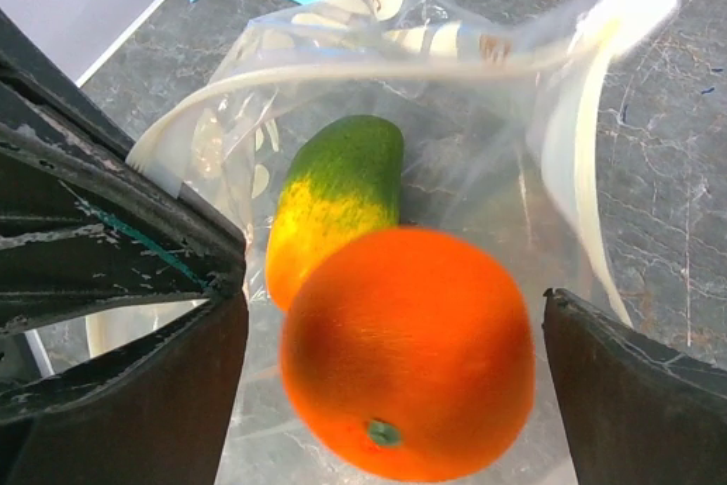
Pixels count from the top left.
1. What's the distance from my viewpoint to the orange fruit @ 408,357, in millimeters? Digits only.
133
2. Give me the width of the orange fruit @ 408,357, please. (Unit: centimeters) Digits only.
6.9
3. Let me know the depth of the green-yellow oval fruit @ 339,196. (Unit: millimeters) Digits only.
252
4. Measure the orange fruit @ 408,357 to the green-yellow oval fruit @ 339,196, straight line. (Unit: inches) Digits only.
5.2
